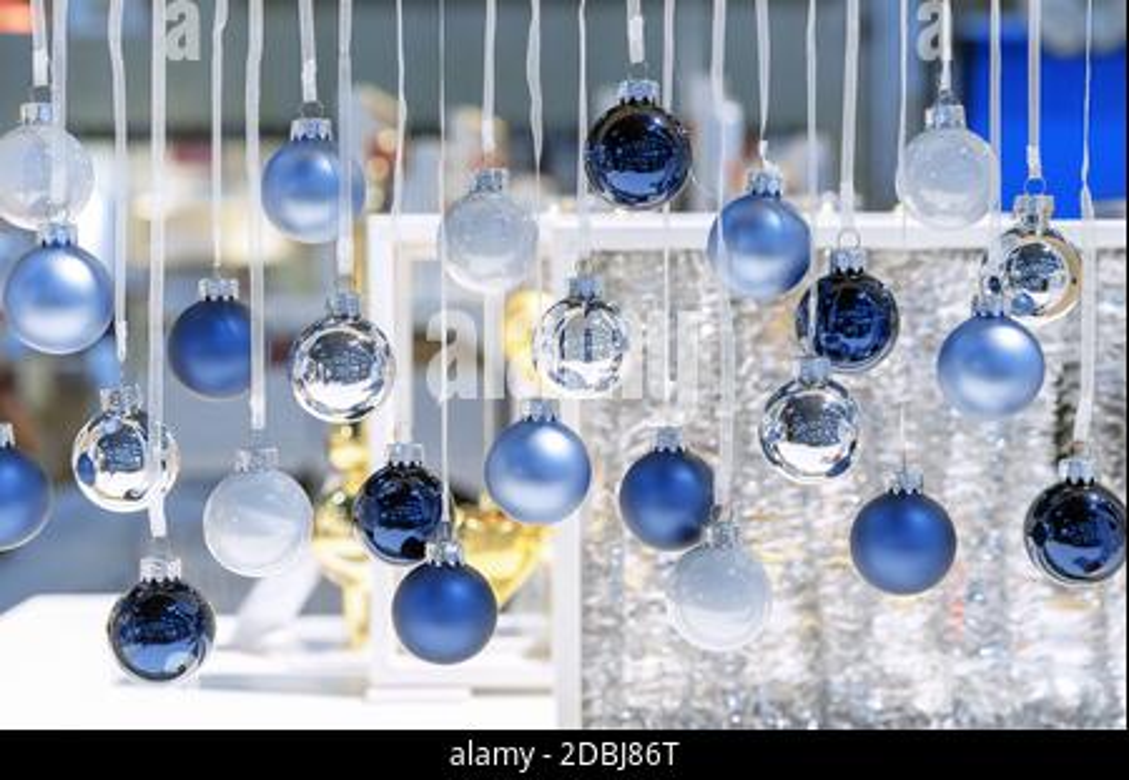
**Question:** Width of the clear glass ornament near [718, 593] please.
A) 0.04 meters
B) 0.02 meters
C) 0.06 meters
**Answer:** C

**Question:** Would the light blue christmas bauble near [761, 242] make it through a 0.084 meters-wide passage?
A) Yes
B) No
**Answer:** A

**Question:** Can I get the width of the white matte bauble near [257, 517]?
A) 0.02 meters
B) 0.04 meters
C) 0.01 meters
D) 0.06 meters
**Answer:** D

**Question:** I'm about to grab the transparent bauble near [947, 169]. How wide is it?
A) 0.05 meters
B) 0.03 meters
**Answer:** A

